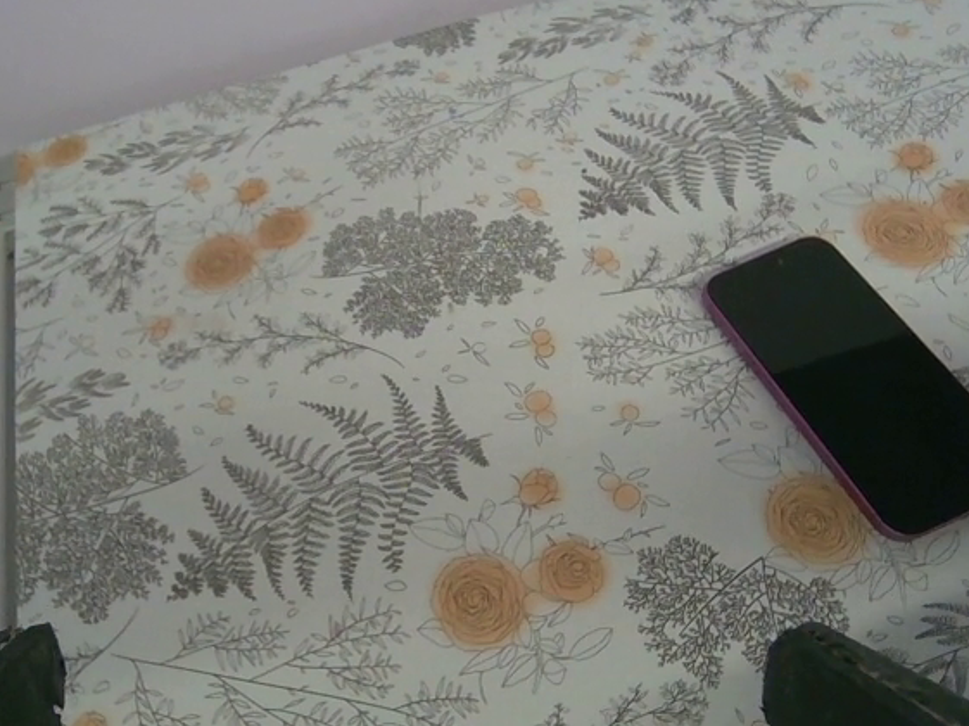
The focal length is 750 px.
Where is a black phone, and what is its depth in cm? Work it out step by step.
Position in the image: (924, 460)
Opposite edges: (760, 252), (967, 511)
Span in the image = sqrt((967 - 760)**2 + (511 - 252)**2) = 332 px
Real span ~ 14.6 cm
Depth = focal length * real span / span in the image = 750 * 14.6 / 332 = 33.0 cm
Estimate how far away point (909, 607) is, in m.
0.29
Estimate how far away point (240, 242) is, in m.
0.43
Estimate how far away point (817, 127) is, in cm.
42.2
